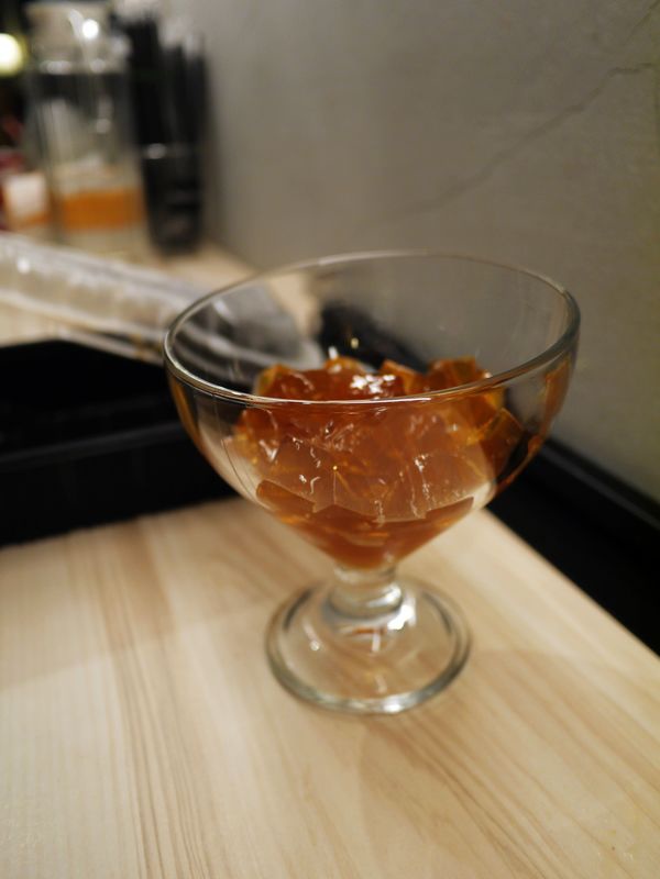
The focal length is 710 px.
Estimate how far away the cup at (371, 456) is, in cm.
19.3
